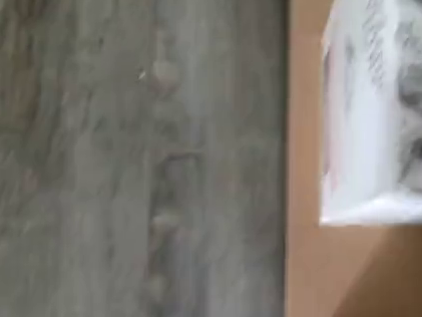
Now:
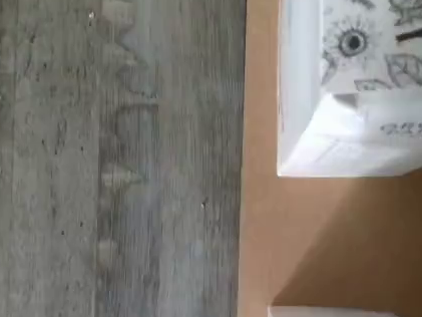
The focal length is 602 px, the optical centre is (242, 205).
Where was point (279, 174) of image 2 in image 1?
[320, 224]
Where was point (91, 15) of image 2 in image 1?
[143, 75]
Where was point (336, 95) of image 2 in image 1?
[410, 189]
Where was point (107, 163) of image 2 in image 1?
[158, 206]
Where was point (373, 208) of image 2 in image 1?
[405, 251]
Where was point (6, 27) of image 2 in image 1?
[65, 87]
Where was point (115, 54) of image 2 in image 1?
[164, 110]
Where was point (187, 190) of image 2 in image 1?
[230, 231]
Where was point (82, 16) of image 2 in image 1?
[135, 76]
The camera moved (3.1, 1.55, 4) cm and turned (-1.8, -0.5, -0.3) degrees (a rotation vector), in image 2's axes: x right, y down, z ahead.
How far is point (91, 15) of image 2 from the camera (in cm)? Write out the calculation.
Same point in image 1: (143, 75)
Lens distortion: small
Corrected for the turn = (143, 75) rotated by (1.8, 0.5, 0.3) degrees = (148, 55)
Disparity in x = 148 − 91 = 57 px
Pixels from centre = 148 − 242 = -94 px
Depth = (focal length × move right − pixels from centre × move ahead) ÷ disparity = (602 × 3.1 − (-94) × 4) ÷ 57 = (1866.2 − (-376)) ÷ 57 = 2242.2 ÷ 57 = 39.3 cm
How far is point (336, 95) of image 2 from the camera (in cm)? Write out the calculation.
Same point in image 1: (410, 189)
Lens distortion: small
Corrected for the turn = (410, 189) rotated by (1.8, 0.5, 0.3) degrees = (416, 171)
Disparity in x = 416 − 336 = 80 px
Pixels from centre = 416 − 242 = 174 px
Depth = (focal length × move right − pixels from centre × move ahead) ÷ disparity = (602 × 3.1 − 174 × 4) ÷ 80 = (1866.2 − 696) ÷ 80 = 1170.2 ÷ 80 = 14.6 cm
